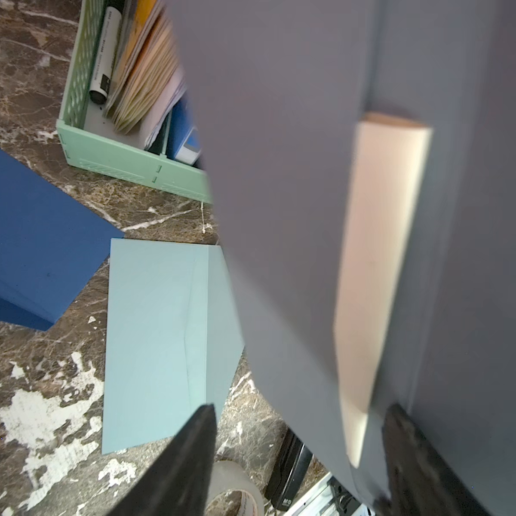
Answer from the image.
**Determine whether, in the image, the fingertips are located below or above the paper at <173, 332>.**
Below

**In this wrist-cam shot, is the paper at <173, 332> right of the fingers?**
No

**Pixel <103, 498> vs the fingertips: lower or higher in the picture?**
Lower

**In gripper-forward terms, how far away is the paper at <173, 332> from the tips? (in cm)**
~21.9 centimetres

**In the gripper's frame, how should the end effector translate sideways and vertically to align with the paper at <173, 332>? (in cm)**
Left 15.8 centimetres and down 15.2 centimetres

